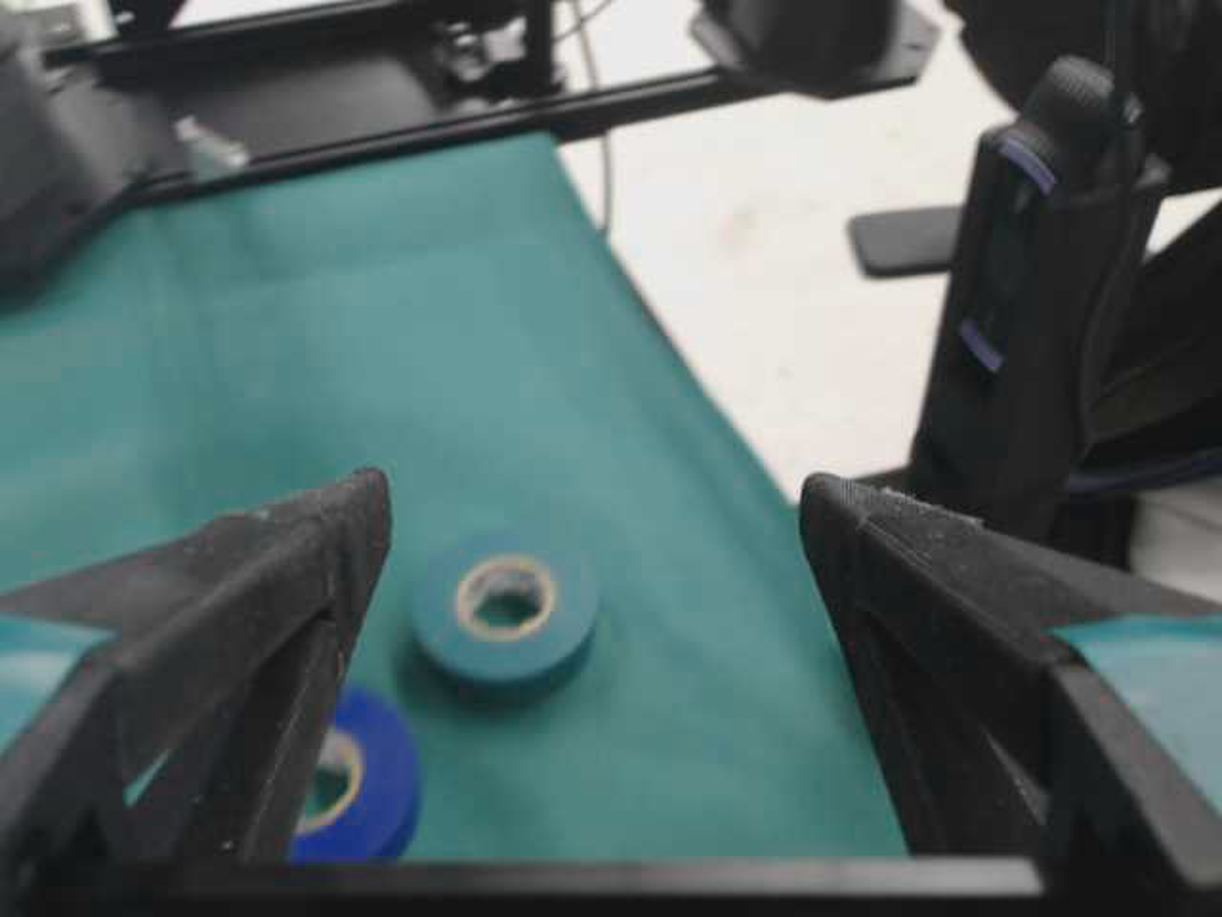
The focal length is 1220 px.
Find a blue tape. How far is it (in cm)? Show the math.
Location: (510, 663)
Edge pixels: (413, 614), (594, 614)
Apparent span = 594 − 413 = 181 px
Real span ≈ 7.0 cm
Depth = focal length × real span / apparent span = 1220 × 7.0 / 181 = 47.2 cm
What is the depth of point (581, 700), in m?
0.459
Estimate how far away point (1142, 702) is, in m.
0.090
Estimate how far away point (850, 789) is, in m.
0.434
